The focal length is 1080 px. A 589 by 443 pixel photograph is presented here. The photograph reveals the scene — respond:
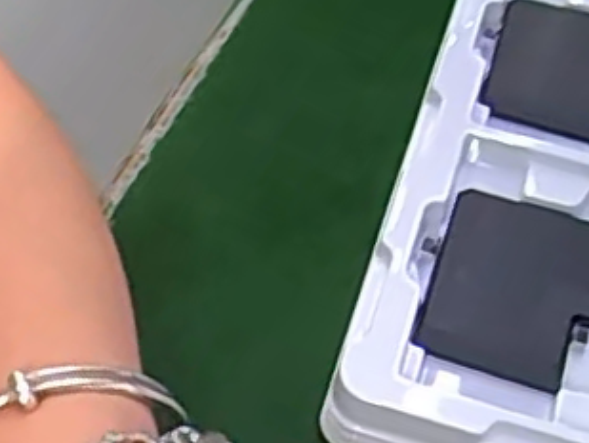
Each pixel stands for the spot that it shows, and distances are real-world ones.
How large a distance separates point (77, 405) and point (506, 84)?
20.0 centimetres

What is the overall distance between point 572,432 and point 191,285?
0.410 feet

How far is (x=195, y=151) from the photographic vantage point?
37.9 centimetres

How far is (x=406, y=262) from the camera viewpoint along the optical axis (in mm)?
319

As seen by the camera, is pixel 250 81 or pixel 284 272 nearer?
pixel 284 272

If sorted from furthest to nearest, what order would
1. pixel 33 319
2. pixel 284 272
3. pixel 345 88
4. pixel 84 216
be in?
1. pixel 345 88
2. pixel 284 272
3. pixel 84 216
4. pixel 33 319

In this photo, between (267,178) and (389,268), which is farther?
(267,178)

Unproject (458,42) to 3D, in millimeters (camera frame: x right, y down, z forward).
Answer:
(57, -62, 371)

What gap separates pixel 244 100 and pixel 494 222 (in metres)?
0.111

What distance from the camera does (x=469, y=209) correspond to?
342 millimetres

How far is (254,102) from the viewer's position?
399mm

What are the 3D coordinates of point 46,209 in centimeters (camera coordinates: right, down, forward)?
(-6.6, -0.3, 28.9)

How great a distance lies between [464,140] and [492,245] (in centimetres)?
3.8

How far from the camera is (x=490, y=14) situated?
0.388 metres

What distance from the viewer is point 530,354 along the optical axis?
30.6cm

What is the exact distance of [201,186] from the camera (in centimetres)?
36.9

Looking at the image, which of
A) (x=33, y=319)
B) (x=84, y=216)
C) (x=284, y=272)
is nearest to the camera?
(x=33, y=319)

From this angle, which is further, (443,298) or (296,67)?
(296,67)

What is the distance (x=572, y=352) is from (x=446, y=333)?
37mm

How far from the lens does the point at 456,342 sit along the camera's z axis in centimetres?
30.5

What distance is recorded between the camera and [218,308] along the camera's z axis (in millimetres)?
337

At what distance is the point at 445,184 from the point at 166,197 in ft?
0.309

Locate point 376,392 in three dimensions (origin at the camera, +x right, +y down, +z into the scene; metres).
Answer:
(0.022, 0.045, 0.289)
